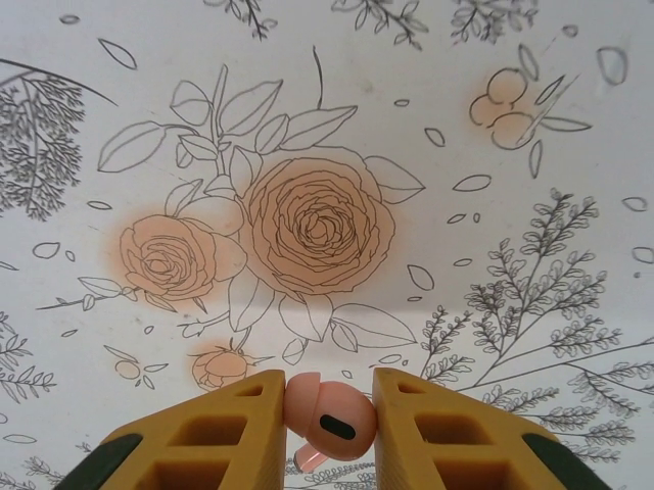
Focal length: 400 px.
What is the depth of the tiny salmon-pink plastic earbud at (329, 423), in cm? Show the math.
Real span ≈ 1.5 cm
Edge pixels: (327, 456), (332, 381)
Apparent span = √((332 - 327)² + (456 - 381)²) = 75 px
Depth = focal length × real span / apparent span = 400 × 1.5 / 75 = 8.0 cm
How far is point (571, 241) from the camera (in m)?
0.101
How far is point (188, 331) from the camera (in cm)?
11.8
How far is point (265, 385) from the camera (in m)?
0.083
